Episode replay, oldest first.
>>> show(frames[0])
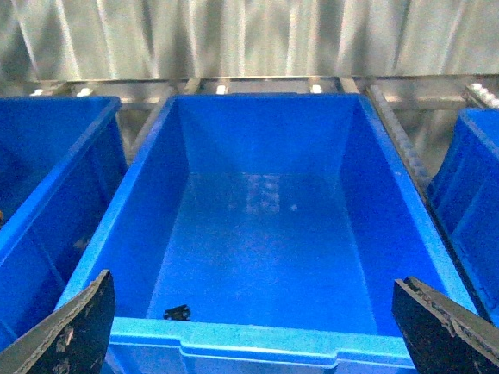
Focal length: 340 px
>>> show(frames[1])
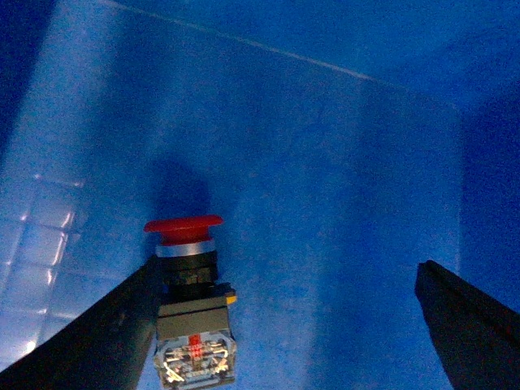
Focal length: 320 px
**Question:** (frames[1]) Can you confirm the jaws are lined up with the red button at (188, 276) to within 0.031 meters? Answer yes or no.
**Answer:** no

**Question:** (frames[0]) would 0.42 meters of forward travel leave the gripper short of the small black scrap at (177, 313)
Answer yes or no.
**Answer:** no

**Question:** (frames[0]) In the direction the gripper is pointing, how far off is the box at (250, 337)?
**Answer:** Roughly 0.11 meters.

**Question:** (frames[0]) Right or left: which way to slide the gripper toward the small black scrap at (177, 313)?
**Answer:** Pretty sure it's left.

